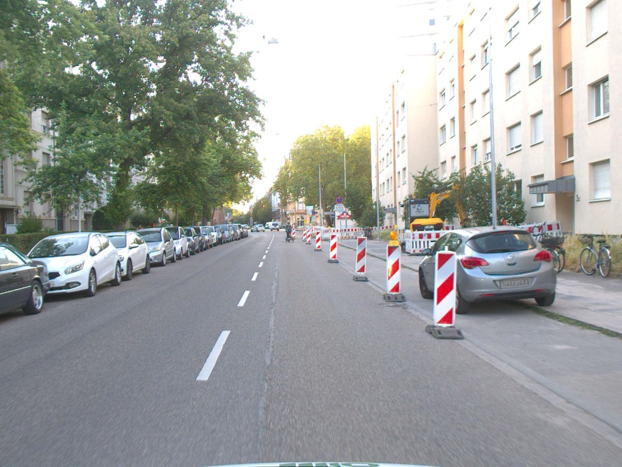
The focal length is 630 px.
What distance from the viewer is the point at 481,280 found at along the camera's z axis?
1097cm

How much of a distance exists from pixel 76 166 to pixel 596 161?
77.8ft

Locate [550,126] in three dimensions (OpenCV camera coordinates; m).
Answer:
(10.45, -4.44, 27.63)

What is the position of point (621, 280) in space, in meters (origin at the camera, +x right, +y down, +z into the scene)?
(7.25, 1.04, 14.84)

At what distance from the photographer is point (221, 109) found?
38608mm

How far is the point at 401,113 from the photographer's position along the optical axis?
57526 millimetres

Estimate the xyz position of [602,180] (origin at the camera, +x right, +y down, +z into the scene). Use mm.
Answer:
(10615, -1850, 23129)

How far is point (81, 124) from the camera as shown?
33346mm

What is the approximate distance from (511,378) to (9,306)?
27.2 feet

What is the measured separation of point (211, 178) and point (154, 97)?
30462 millimetres

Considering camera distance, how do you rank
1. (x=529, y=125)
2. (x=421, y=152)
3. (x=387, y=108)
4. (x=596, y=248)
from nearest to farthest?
1. (x=596, y=248)
2. (x=529, y=125)
3. (x=421, y=152)
4. (x=387, y=108)

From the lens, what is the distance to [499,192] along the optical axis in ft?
95.0

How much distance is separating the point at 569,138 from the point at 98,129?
71.5ft

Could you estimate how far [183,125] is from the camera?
36835 millimetres

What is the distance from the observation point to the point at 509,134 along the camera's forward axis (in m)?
33.9

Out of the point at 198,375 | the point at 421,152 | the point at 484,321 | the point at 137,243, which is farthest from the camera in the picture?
the point at 421,152

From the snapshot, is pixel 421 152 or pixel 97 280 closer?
pixel 97 280

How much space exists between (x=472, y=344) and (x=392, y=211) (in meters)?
55.3

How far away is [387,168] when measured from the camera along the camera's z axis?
70205mm

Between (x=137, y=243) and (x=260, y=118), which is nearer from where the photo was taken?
(x=137, y=243)

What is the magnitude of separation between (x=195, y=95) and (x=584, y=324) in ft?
120

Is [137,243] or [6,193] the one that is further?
[6,193]

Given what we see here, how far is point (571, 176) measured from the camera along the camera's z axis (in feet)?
81.7
